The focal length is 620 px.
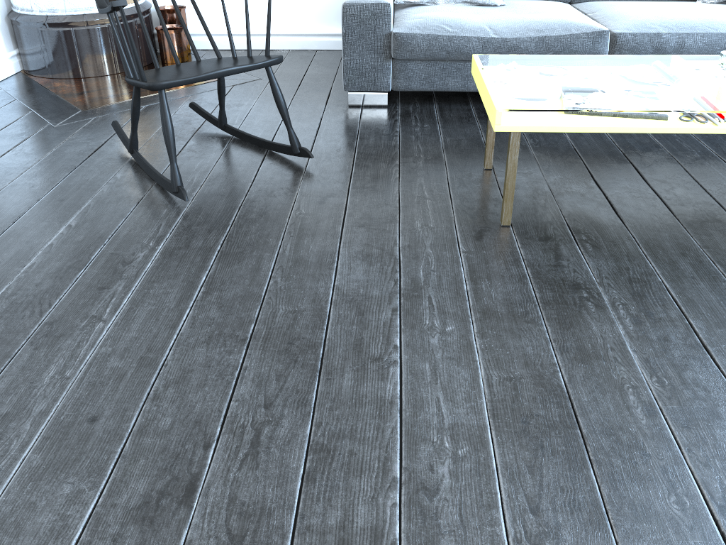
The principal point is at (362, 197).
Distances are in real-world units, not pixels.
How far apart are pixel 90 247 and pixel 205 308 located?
0.50 meters

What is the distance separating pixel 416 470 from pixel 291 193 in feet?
3.88

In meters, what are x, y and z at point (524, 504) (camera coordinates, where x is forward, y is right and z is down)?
(1.06, 0.27, 0.52)

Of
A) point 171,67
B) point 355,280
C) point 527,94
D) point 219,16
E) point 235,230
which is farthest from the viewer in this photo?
point 527,94

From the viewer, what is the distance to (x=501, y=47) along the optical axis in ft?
9.01

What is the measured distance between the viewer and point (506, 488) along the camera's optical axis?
3.57 feet

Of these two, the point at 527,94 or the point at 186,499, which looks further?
the point at 527,94

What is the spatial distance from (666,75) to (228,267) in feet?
30.9

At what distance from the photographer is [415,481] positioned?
1102mm

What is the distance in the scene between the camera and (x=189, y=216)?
200 centimetres

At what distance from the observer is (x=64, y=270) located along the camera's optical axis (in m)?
1.72

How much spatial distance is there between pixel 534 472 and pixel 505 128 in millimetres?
895

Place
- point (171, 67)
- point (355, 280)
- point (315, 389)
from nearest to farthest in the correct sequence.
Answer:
point (315, 389)
point (355, 280)
point (171, 67)

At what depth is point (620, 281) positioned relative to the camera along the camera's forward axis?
165cm

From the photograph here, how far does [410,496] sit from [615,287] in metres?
0.84

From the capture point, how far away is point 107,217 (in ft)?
6.53

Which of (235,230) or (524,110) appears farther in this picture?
(524,110)

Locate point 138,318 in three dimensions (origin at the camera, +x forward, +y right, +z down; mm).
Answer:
(1526, -548, 294)

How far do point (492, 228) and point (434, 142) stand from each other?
72 cm

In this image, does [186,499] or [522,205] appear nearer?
[186,499]

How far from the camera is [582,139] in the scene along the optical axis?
8.38ft

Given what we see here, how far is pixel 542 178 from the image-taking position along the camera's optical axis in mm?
2217

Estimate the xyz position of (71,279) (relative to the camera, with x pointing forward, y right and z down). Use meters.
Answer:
(1.68, -0.78, 0.22)
